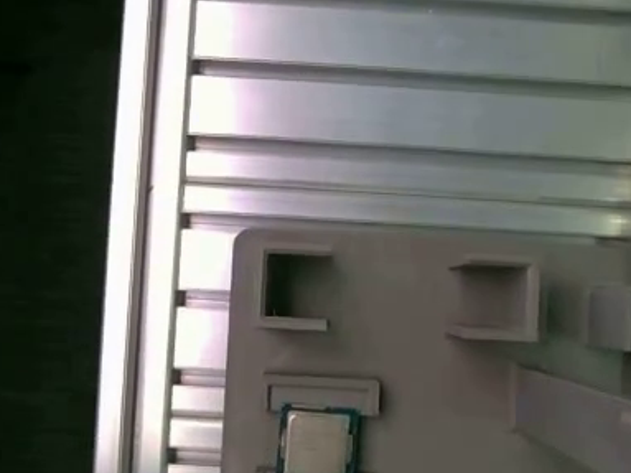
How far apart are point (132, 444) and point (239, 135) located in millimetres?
169

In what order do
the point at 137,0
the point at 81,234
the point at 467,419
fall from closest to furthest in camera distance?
the point at 467,419 → the point at 137,0 → the point at 81,234

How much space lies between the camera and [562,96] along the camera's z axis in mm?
349

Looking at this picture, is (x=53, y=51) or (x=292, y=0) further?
(x=53, y=51)

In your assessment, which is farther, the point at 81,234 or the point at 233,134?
the point at 81,234

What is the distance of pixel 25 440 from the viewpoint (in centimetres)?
115.0

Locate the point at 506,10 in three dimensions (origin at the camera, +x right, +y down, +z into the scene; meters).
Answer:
(0.101, -0.119, 0.352)

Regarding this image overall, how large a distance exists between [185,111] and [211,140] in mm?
20

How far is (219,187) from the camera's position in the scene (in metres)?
0.341

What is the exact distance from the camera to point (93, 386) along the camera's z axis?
116.1 centimetres

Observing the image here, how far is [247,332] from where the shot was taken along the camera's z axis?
328 millimetres

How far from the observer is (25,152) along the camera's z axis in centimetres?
120.1

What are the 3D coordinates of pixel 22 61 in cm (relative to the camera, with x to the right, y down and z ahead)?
(-54.6, -32.5, 121.7)

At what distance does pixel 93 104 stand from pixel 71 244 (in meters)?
0.262

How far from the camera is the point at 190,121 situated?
0.344 m

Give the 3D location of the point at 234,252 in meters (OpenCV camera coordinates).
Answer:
(-0.041, 0.009, 0.333)

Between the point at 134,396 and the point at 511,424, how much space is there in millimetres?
193

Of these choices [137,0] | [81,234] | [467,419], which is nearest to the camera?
[467,419]

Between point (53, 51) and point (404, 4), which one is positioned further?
point (53, 51)

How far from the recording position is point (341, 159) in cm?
34.4

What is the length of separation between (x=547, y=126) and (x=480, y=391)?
142mm

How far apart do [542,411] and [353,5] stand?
224mm

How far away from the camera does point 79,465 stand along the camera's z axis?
3.766 ft
